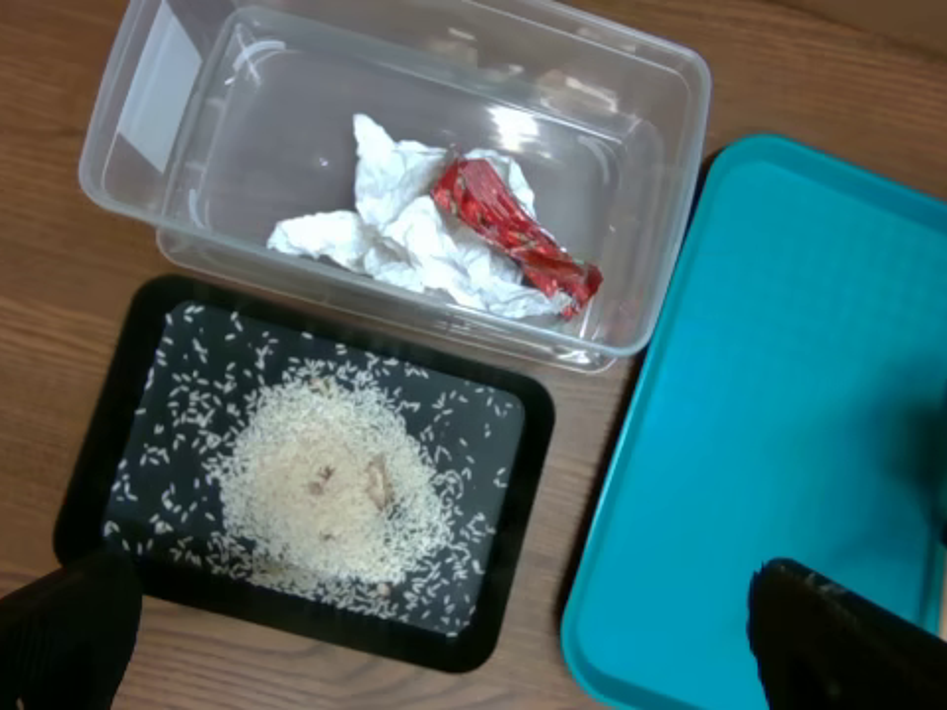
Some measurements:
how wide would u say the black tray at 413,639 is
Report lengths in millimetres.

199 millimetres

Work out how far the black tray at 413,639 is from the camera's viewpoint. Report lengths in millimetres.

418 millimetres

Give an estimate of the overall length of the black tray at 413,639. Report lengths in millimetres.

285 millimetres

